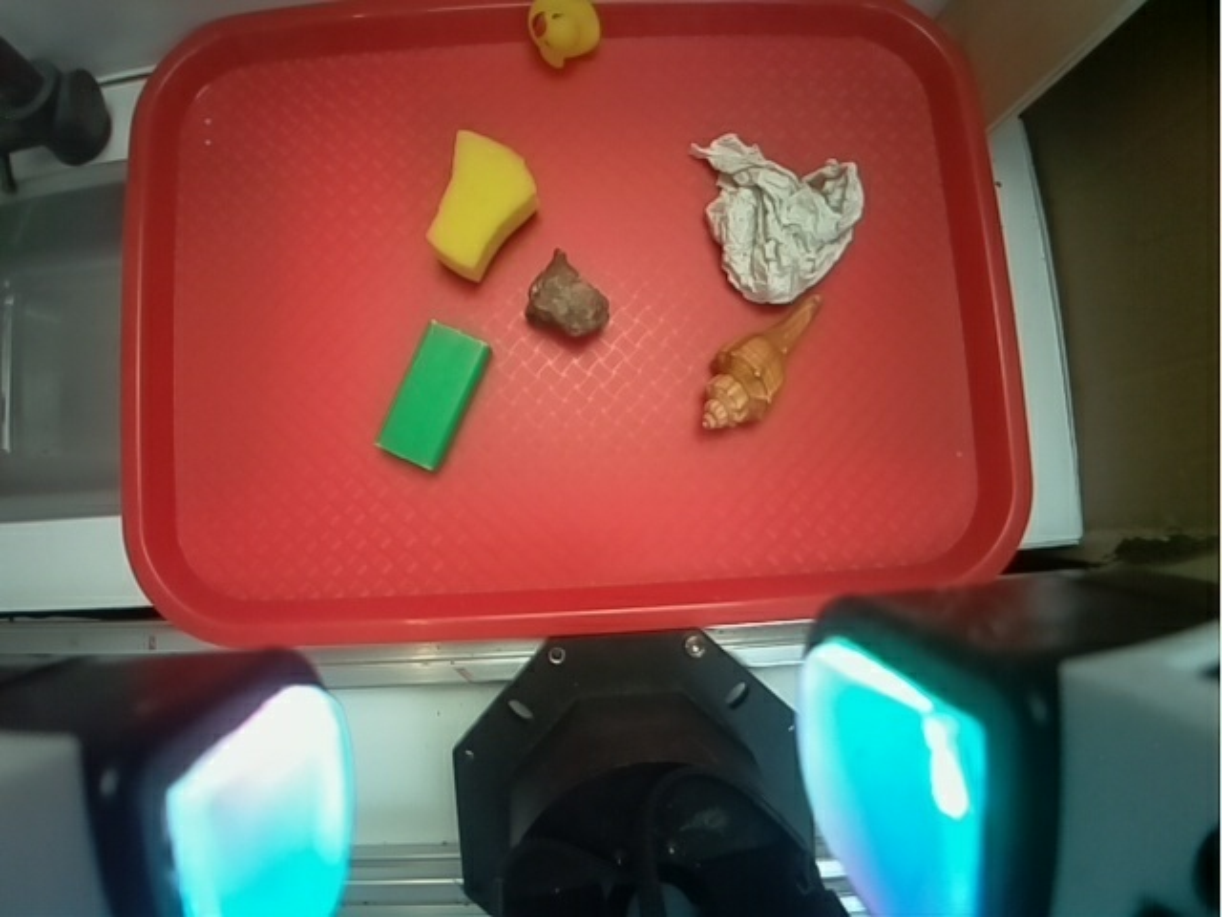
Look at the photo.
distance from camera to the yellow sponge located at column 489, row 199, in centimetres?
27.0 cm
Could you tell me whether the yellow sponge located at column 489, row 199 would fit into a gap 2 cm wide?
No
